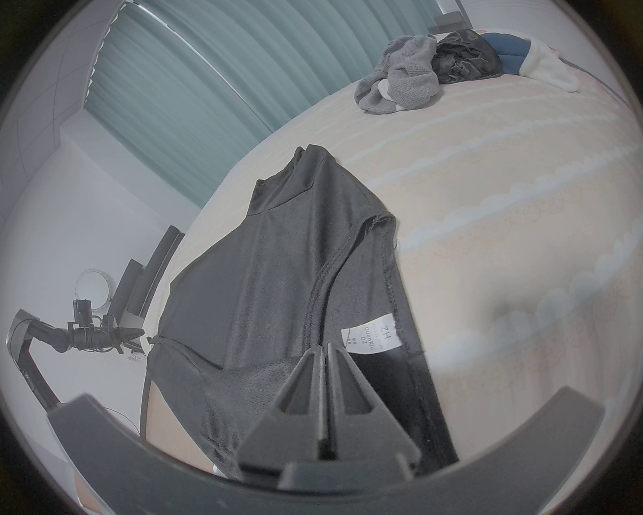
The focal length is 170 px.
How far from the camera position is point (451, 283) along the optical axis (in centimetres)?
8.5

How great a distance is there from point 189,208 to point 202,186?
45.7 cm

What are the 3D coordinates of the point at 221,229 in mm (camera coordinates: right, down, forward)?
(-246, -71, 390)

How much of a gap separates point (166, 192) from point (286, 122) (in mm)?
1903

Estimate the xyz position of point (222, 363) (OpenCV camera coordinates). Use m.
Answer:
(-0.101, 0.108, 0.147)

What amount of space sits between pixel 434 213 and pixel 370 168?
10.0 centimetres

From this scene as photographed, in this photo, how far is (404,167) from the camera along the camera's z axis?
0.151 m

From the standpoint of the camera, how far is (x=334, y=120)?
0.366 meters

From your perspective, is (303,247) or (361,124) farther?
(361,124)

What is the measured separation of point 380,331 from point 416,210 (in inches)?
3.68

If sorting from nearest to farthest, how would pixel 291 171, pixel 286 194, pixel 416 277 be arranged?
pixel 416 277
pixel 286 194
pixel 291 171

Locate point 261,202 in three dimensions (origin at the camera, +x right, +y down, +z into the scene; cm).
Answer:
(-10.5, -9.8, 28.9)

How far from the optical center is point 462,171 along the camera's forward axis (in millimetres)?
111

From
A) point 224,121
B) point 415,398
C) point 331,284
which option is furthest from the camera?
point 224,121

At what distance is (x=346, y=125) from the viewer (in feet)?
0.983

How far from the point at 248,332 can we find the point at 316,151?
243mm

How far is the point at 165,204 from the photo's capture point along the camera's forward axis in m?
1.780

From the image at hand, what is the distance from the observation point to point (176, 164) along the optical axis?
1.564 meters

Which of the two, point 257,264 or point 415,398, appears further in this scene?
point 257,264

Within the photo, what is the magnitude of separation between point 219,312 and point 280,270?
11.1cm

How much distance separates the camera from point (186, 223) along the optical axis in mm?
2020

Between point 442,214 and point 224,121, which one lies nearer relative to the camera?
point 442,214

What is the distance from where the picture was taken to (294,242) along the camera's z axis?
177 millimetres
